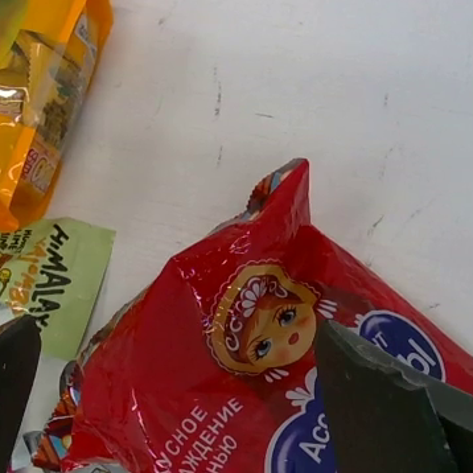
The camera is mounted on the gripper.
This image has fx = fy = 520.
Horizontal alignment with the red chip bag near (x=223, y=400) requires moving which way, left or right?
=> Hmm, right.
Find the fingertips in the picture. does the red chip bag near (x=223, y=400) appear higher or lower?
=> The red chip bag near (x=223, y=400) is lower in the picture.
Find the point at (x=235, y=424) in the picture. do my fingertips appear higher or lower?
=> The fingertips are higher in the picture.
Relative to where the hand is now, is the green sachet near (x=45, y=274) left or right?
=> The green sachet near (x=45, y=274)? left.
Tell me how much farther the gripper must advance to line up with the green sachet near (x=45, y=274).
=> 12.2 centimeters more.
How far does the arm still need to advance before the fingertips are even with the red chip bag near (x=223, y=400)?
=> About 2.4 centimeters.
